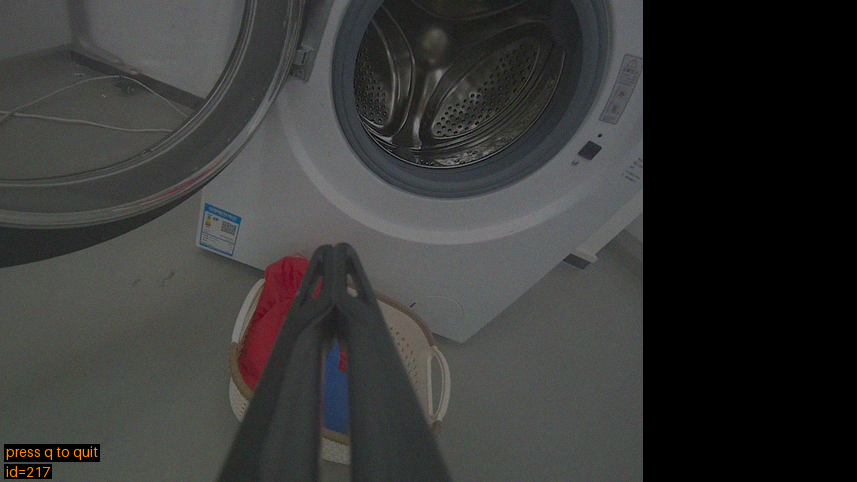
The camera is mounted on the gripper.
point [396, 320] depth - 56.6 cm.
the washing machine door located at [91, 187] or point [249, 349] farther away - Point [249, 349].
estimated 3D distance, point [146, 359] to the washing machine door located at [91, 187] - 34.5 cm.
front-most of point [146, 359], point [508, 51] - Point [146, 359].
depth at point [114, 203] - 26.9 cm.
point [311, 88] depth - 45.3 cm.
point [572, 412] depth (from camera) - 69.8 cm.
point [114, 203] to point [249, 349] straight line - 26.2 cm.
